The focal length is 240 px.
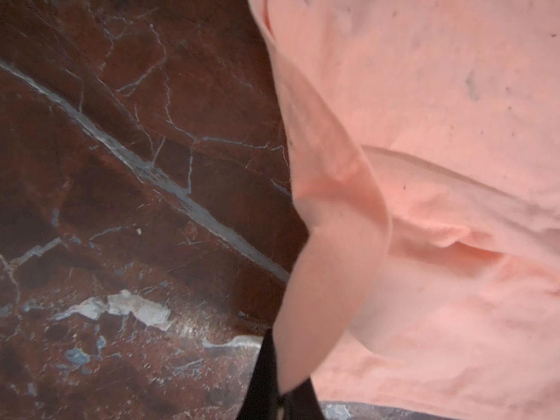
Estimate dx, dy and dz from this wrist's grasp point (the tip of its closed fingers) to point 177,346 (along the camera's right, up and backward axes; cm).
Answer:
(-5.1, -1.4, -2.5)

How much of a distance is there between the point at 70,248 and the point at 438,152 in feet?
0.61

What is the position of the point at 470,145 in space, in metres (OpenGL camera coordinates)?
(0.096, 0.031, -0.118)

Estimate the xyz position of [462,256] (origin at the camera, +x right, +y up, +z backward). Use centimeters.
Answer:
(9.1, -2.1, -11.7)

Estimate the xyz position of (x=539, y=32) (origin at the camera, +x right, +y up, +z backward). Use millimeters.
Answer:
(133, 86, -120)

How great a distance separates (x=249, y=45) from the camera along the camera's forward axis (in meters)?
0.12

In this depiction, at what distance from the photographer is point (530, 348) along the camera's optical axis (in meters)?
0.12

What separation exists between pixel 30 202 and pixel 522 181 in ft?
0.80

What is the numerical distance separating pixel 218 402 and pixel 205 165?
0.11 meters

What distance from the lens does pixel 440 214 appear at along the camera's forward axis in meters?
0.12

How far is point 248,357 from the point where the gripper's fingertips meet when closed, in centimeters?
3.7

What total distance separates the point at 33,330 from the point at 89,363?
1.21 inches

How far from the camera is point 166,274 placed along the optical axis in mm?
118

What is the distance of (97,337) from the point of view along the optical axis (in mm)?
117

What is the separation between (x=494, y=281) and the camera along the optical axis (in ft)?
0.39

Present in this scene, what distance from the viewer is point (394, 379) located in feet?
0.40

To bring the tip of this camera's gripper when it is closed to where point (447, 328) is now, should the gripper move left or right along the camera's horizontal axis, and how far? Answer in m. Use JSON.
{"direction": "right", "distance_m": 0.084}

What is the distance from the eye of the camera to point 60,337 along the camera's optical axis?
116 millimetres

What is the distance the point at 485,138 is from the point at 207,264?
15.3cm

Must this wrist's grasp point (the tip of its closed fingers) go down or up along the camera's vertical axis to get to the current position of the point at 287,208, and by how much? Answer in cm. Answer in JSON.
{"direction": "up", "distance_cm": 5.1}

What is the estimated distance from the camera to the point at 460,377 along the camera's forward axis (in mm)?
121

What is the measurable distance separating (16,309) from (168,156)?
10.1cm
